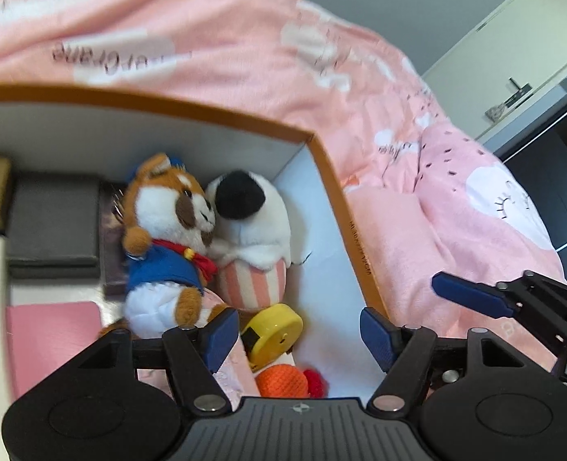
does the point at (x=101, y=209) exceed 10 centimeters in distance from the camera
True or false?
True
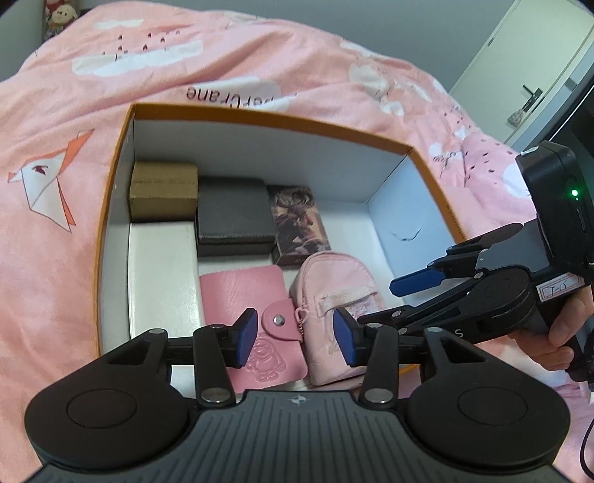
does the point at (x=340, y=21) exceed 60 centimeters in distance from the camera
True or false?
True
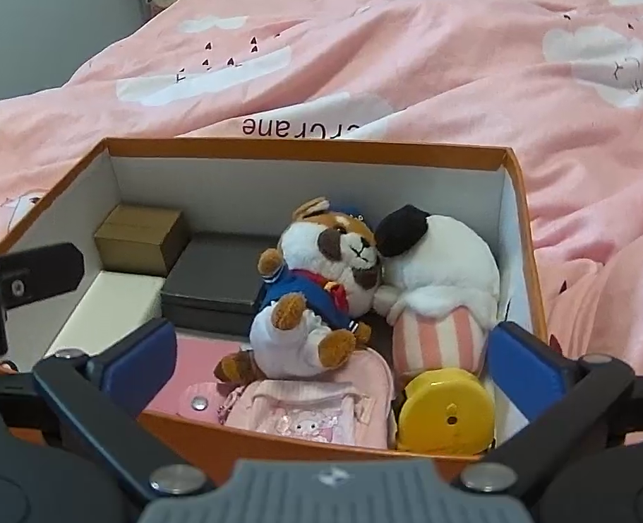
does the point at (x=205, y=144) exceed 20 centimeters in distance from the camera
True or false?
True
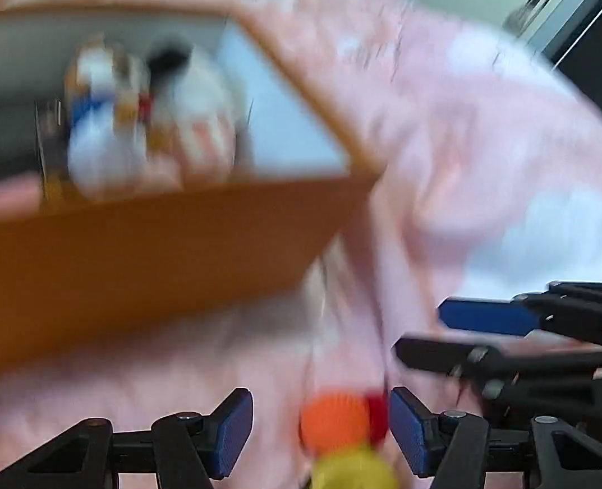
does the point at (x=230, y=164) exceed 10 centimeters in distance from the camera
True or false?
True
